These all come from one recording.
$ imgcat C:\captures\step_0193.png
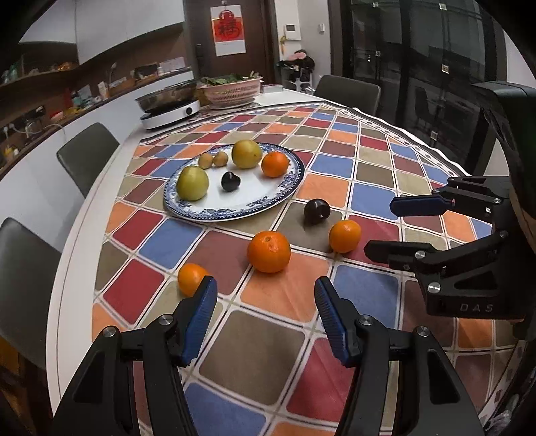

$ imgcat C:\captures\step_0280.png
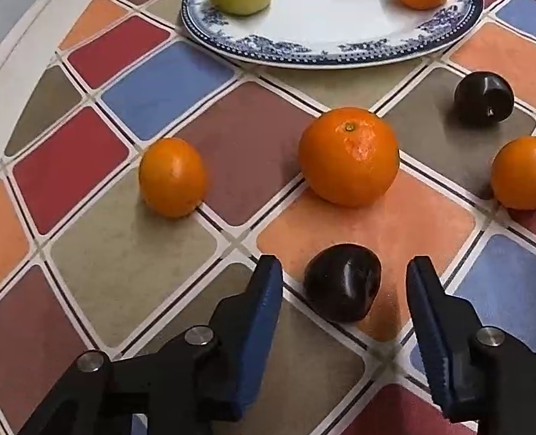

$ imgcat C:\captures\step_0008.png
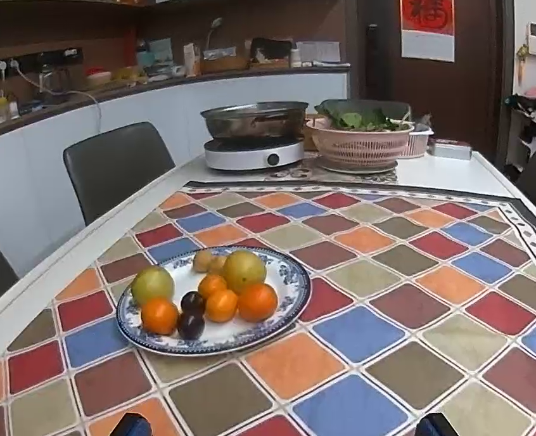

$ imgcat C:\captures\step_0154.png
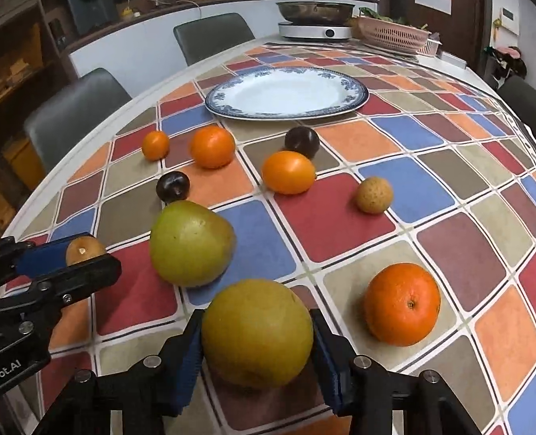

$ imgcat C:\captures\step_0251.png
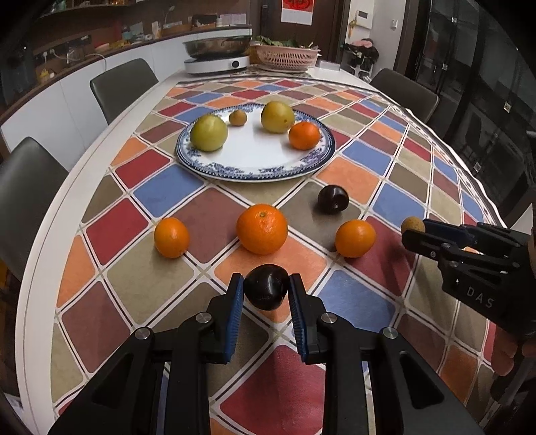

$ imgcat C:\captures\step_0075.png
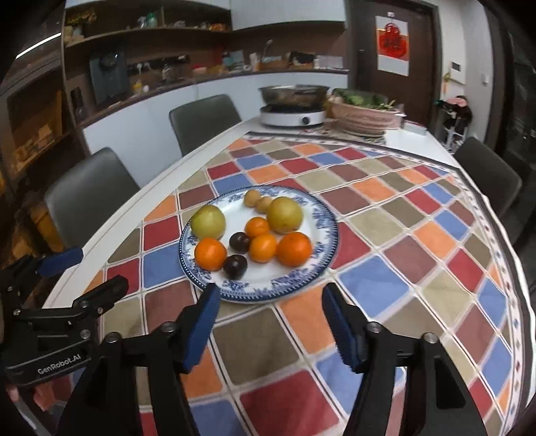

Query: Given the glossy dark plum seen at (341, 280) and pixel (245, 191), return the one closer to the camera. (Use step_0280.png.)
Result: glossy dark plum seen at (341, 280)
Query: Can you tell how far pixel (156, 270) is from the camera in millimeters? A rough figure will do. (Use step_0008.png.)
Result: 411
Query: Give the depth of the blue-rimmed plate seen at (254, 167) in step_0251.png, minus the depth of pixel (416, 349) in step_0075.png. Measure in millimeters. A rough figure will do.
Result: 164
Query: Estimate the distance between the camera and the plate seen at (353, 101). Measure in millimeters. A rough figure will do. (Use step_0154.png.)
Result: 261
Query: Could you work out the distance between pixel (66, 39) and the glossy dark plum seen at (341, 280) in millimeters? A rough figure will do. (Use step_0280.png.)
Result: 302
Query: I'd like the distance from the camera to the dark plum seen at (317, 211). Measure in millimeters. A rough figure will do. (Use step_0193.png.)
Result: 220
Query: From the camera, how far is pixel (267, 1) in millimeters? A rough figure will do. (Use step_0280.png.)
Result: 217
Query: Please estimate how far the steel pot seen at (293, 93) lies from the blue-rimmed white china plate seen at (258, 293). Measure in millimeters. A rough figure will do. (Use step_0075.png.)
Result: 609
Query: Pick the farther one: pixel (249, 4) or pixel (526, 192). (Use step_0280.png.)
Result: pixel (249, 4)
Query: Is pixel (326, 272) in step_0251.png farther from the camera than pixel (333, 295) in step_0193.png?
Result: Yes
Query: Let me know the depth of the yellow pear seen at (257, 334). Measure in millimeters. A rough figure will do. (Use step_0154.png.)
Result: 80
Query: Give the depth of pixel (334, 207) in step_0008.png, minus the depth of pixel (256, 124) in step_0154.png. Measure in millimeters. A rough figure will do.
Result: 412
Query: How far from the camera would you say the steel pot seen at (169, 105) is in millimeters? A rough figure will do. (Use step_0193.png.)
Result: 592
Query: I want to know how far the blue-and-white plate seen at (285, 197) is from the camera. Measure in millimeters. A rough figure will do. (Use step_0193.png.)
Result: 248
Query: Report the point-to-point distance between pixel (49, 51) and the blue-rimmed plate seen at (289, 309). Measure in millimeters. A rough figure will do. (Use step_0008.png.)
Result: 1830
